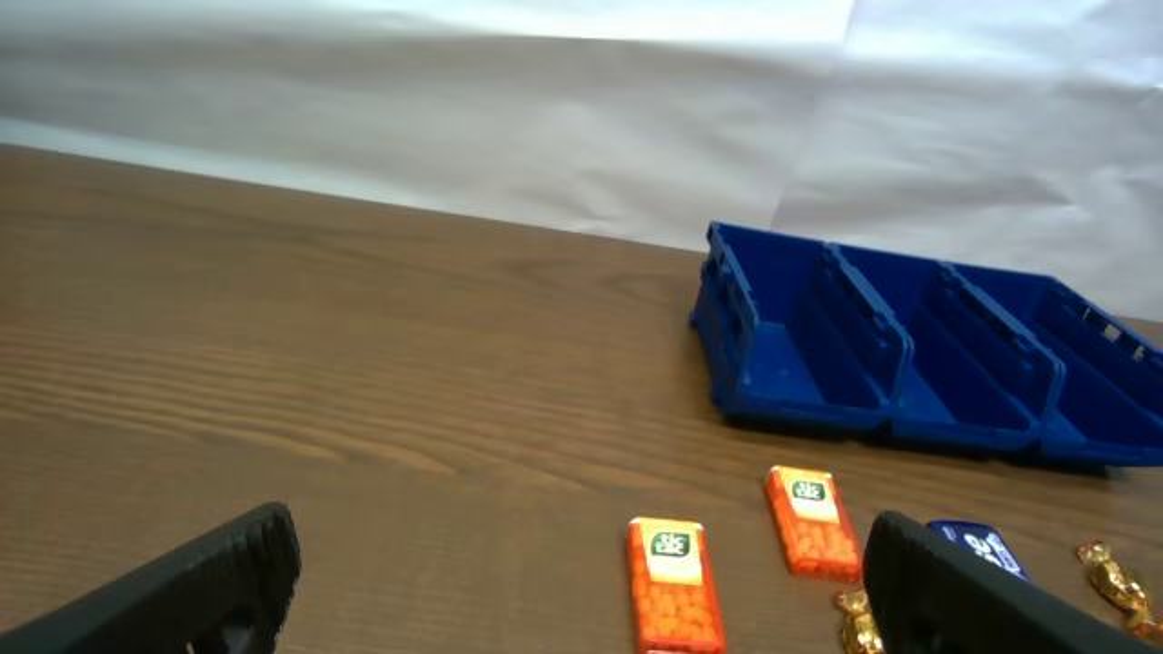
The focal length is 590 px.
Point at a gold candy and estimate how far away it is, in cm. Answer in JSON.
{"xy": [845, 600], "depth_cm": 28.6}
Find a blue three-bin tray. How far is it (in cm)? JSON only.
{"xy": [927, 351], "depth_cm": 47.2}
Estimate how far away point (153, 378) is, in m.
0.35
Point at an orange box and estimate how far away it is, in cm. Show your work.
Pixel: (673, 582)
Edge pixels: (633, 590), (713, 582)
Span in the image = sqrt((713 - 633)^2 + (590 - 582)^2) = 80 px
Physical span ≈ 3.7 cm
Distance from the camera = focal length * physical span / span in the image = 590 * 3.7 / 80 = 27.3 cm
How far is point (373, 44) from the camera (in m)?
0.54
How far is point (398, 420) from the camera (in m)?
0.35
